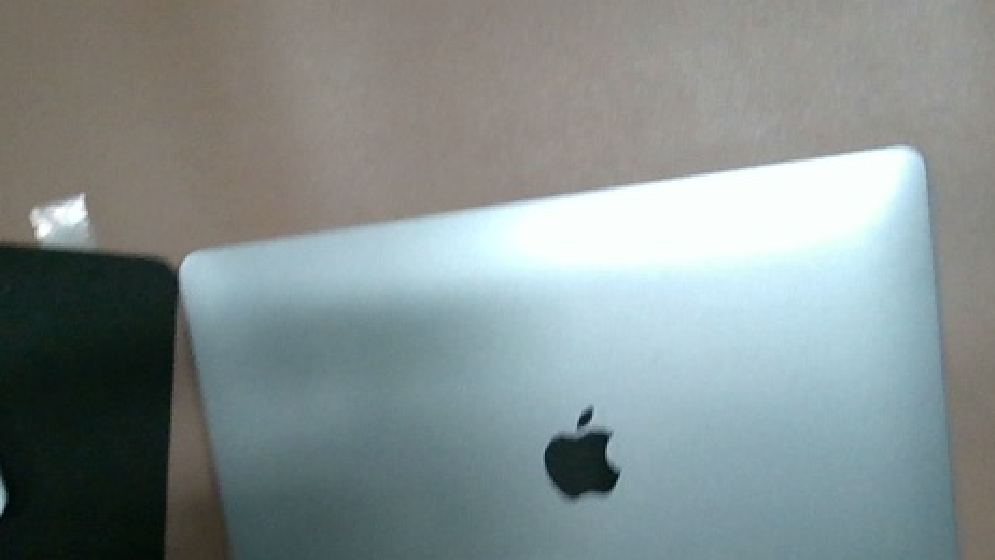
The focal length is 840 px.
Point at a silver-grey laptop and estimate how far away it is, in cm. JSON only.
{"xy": [653, 401], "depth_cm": 34.5}
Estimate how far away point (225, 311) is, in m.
0.34
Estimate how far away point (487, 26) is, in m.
0.34
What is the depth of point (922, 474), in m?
0.34
